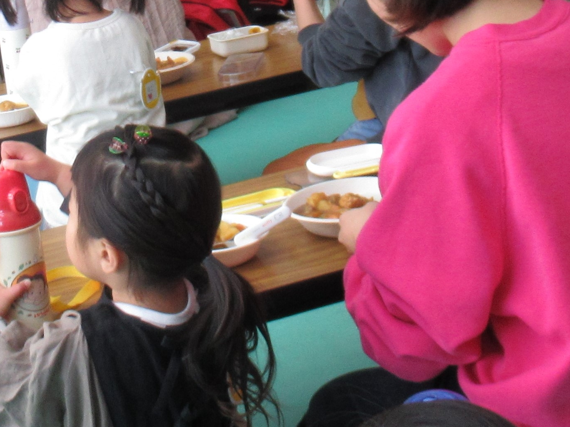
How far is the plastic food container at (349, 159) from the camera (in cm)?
213.7
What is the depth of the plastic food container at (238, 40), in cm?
315.2
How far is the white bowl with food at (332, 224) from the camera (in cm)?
194.0
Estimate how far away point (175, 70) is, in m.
3.014
